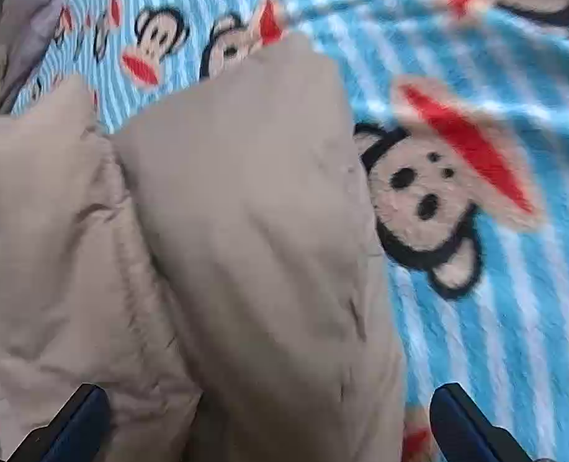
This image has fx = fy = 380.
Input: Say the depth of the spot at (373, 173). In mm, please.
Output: Roughly 149 millimetres
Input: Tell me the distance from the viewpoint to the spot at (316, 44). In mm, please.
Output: Roughly 168 millimetres
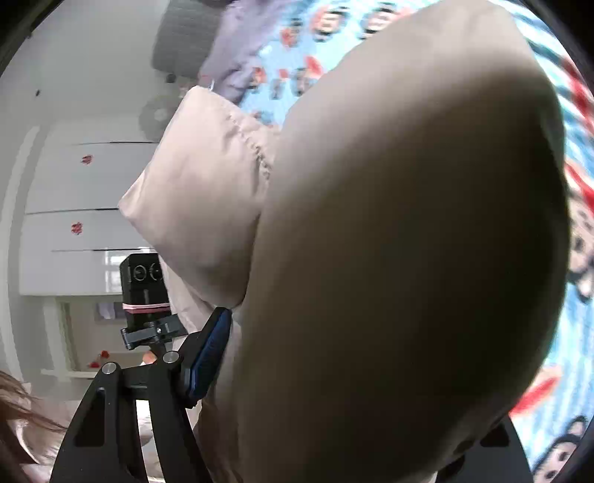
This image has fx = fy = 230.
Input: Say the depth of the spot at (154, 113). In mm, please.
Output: Roughly 1573 millimetres
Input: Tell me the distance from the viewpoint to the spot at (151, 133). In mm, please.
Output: Roughly 1670 millimetres
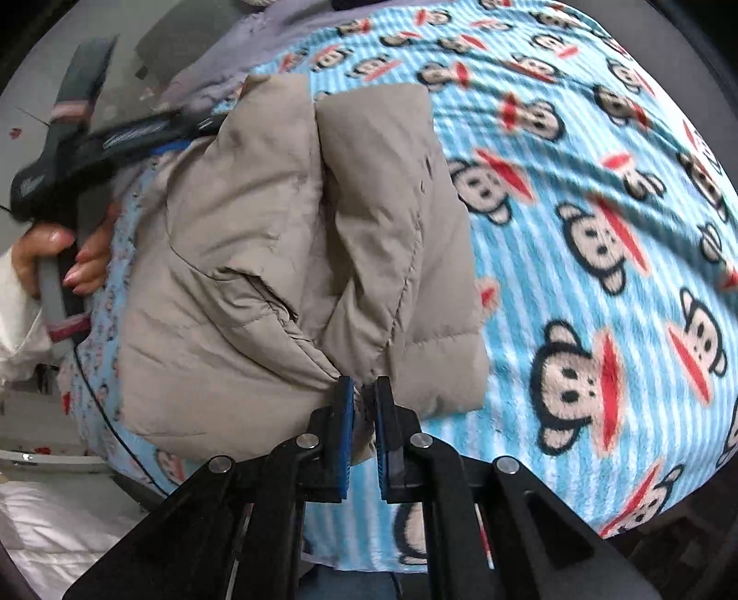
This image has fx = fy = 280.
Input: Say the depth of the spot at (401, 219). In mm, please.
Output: Roughly 126 millimetres
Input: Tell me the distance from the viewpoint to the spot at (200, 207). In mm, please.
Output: Roughly 122 millimetres
